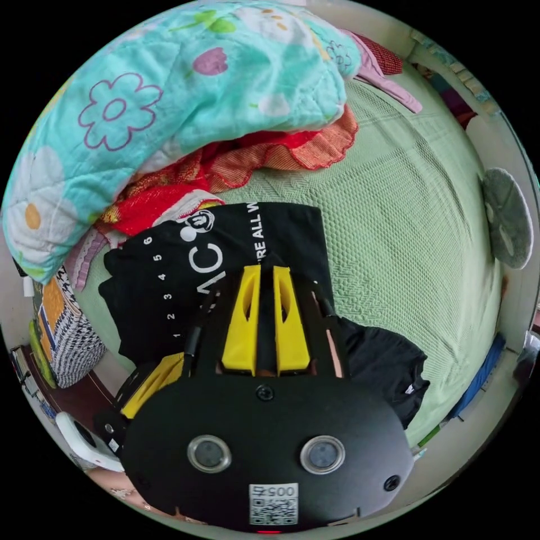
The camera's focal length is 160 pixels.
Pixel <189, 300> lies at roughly 185 mm from the camera.
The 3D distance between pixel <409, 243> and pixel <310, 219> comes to 189 mm.
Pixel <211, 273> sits 182 mm from the camera.
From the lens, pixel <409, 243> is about 204 mm away.
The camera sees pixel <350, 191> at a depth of 198 mm.
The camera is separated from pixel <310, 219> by 187 mm.
